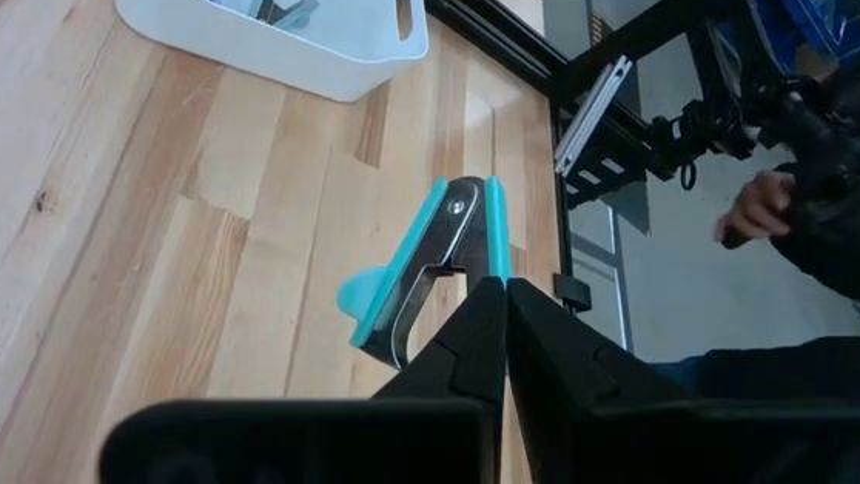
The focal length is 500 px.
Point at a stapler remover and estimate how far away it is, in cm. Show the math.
Location: (433, 259)
Endpoints: (363, 351), (504, 195)
Apparent size = √((504 − 363)² + (351 − 195)²) = 210 px
Real size ≈ 5.6 cm
Depth = focal length × real size / apparent size = 500 × 5.6 / 210 = 13.3 cm
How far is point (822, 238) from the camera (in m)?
0.55
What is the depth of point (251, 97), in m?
0.35
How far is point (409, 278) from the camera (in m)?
0.13
